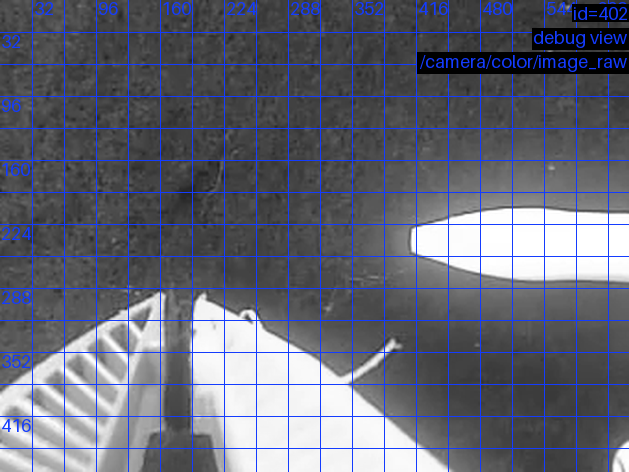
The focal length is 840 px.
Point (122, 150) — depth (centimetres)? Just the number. 15.2
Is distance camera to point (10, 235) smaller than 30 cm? Yes.
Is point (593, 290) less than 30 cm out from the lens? Yes.
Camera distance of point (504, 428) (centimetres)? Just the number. 15.2
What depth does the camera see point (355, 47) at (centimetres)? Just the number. 15.1
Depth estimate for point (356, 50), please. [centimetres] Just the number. 15.1
